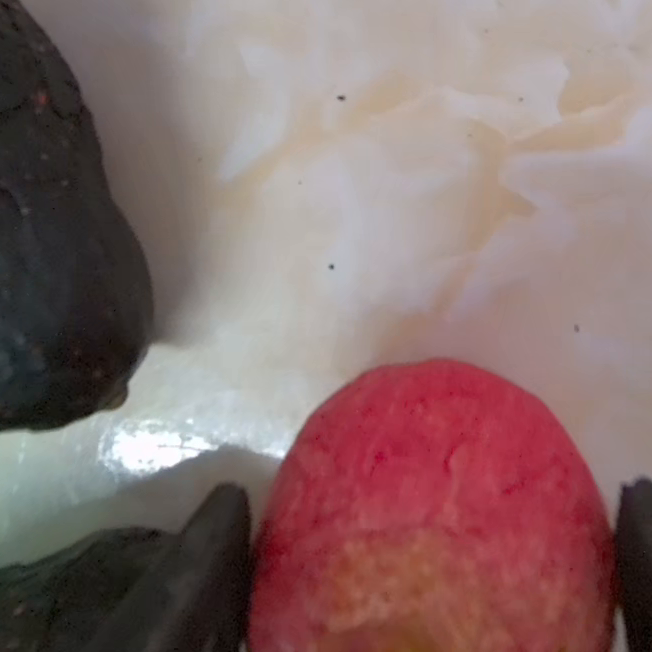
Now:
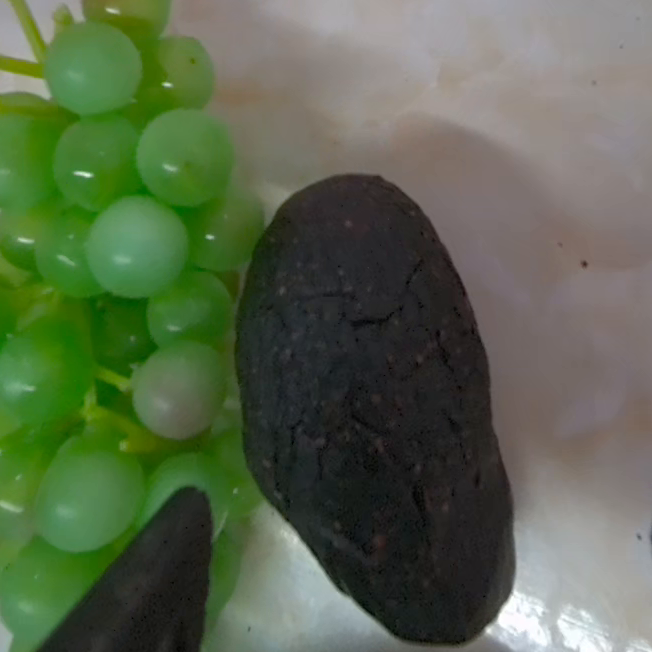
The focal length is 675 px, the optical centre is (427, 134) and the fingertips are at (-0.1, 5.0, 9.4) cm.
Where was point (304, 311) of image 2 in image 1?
out of view
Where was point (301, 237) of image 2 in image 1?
out of view
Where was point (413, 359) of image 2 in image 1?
out of view
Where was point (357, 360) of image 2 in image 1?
out of view
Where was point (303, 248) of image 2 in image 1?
out of view
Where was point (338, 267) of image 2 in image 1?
out of view
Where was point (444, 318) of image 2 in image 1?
out of view
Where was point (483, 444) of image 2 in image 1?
[12, 156]
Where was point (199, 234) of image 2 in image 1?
out of view
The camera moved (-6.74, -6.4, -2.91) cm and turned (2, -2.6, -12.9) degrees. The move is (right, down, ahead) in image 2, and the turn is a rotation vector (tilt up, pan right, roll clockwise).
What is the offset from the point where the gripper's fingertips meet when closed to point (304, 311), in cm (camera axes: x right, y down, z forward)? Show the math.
Same point in image 1: out of view, so can't triangulate
Estimated depth ≈ 12.6 cm
Right of the camera ≈ -2.3 cm
Down from the camera ≈ 3.1 cm
Offset = (right, down, depth) - fingertips = (-2.3, 3.1, 12.6) - (-0.1, 5.0, 9.4) = (-2.2, -1.9, 3.2) cm
Between the fingers? no
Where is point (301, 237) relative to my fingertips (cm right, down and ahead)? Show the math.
Same point in image 1: out of view, so can't triangulate
Estimated depth ≈ 13.3 cm
Right of the camera = (x - centre x) × depth / focal length = (301 - 427) × 13.3 / 675 = -2.5 cm
Down from the camera = (y - centre y) × depth / focal length = (237 - 134) × 13.3 / 675 = 2.0 cm
Offset = (right, down, depth) - fingertips = (-2.5, 2.0, 13.3) - (-0.1, 5.0, 9.4) = (-2.4, -3.0, 3.9) cm
Between the fingers? no
